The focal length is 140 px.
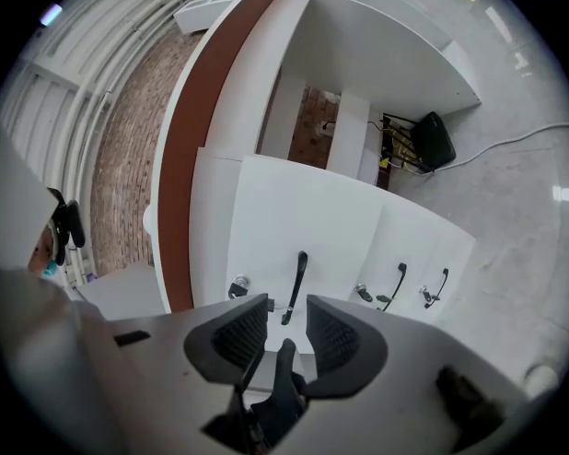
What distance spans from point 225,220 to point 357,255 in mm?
189

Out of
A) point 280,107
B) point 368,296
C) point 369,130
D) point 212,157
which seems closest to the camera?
point 212,157

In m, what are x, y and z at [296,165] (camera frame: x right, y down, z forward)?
(0.014, -0.068, 0.146)

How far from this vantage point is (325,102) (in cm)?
67.6

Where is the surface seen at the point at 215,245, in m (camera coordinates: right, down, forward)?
(-0.103, 0.027, 0.196)

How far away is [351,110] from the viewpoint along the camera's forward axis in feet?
1.64

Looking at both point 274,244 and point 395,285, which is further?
point 395,285

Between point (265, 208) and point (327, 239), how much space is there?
0.268 feet

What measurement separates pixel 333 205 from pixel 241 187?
107 millimetres

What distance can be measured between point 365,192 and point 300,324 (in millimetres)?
214

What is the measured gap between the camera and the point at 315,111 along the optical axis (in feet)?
2.27

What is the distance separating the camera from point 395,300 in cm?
22.2

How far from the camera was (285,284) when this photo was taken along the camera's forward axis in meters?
0.17

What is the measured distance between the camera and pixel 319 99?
67.3 centimetres

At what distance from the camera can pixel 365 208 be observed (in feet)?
0.53

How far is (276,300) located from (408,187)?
0.80 m

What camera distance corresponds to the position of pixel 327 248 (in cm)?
16.6

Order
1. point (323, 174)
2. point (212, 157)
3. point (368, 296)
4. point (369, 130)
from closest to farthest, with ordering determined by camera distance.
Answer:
point (323, 174)
point (212, 157)
point (368, 296)
point (369, 130)

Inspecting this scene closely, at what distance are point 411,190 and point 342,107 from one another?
0.52 metres

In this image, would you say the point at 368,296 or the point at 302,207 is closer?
the point at 302,207

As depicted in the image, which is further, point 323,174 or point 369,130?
point 369,130

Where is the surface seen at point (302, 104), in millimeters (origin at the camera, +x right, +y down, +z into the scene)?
(109, -750, 684)

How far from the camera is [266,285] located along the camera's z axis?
6.79 inches
